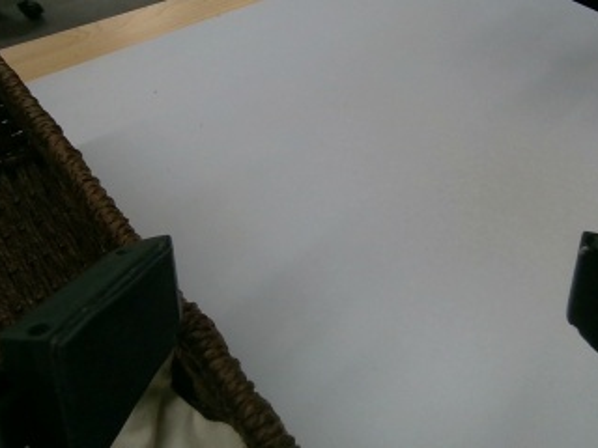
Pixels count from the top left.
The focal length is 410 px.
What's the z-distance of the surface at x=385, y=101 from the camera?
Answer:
35.5 cm.
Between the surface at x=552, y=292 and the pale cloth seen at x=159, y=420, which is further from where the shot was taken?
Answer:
The surface at x=552, y=292.
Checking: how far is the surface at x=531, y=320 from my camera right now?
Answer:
23.5 cm.
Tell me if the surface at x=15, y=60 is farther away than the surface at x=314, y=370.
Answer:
Yes.
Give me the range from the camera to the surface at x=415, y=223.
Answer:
27.6 cm.
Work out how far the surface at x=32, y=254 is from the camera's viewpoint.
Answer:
24.4 cm.
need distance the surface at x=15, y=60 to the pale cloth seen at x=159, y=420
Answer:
38.0 cm.
